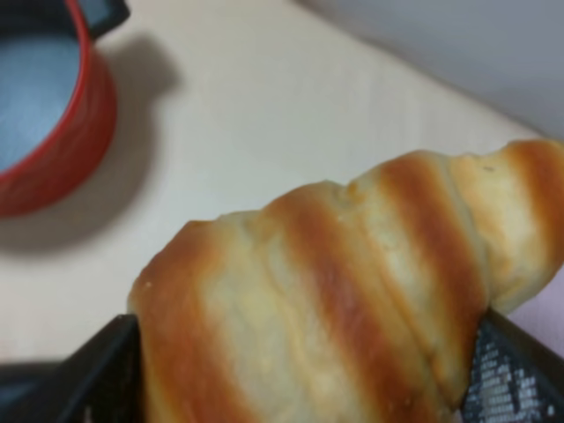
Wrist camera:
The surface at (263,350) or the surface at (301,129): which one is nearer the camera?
The surface at (263,350).
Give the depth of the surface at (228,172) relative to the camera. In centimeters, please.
32.4 cm.
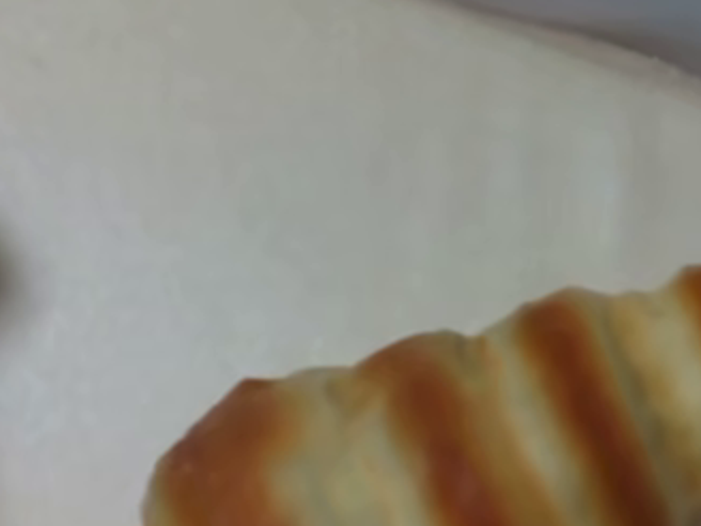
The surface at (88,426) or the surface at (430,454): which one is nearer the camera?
The surface at (430,454).
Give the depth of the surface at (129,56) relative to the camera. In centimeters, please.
27.3 cm.
